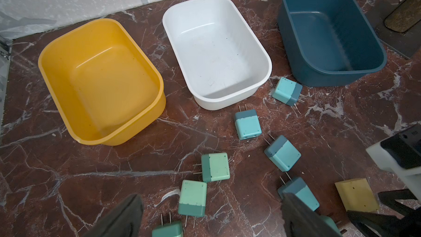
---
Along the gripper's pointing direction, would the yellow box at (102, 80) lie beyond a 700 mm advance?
no
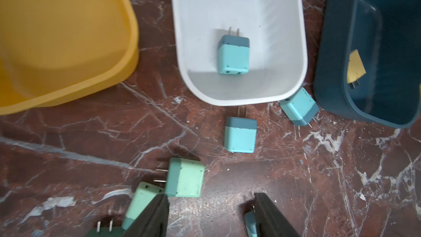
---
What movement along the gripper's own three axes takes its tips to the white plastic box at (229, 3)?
right 30 mm; up 120 mm; forward 229 mm
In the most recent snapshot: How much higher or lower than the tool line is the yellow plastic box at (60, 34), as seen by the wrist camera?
up 81 mm
